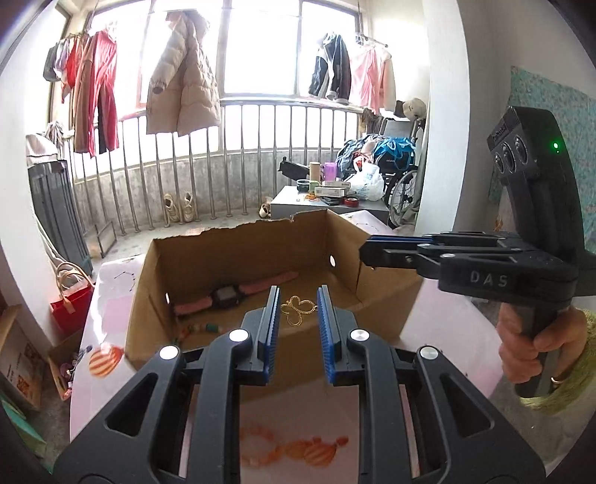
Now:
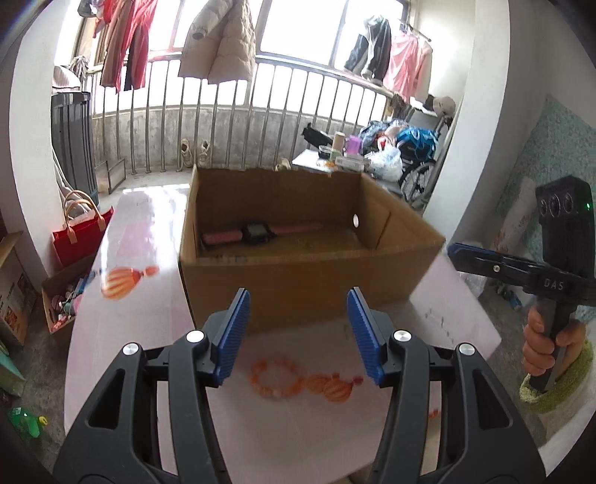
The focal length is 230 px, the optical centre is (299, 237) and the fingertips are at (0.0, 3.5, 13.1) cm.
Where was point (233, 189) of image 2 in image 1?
[194, 255]
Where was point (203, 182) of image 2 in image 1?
[163, 253]
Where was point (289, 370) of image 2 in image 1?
[266, 439]
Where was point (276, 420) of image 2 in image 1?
out of view
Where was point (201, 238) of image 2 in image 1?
[172, 310]
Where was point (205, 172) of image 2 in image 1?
[163, 242]
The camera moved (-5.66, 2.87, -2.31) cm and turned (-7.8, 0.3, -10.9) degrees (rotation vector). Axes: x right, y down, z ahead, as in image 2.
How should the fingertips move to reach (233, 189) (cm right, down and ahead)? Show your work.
In image 1: (194, 255)
Lens distortion: too large to triangulate
Depth by eye ≈ 34.5 cm
Right of the camera ≈ -10.4 cm
Down from the camera ≈ -7.6 cm
From the fingertips = (right, down, depth) - fingertips = (-10.4, -7.6, 34.5) - (0.0, 3.5, 13.1) = (-10.4, -11.1, 21.4) cm
Would the fingertips close on that exact spot? no
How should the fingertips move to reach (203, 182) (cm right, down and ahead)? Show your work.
In image 1: (163, 253)
Lens distortion: too large to triangulate
Depth by eye ≈ 32.0 cm
Right of the camera ≈ -14.6 cm
Down from the camera ≈ -8.4 cm
From the fingertips = (right, down, depth) - fingertips = (-14.6, -8.4, 32.0) - (0.0, 3.5, 13.1) = (-14.6, -11.9, 18.9) cm
Would the fingertips close on that exact spot? no
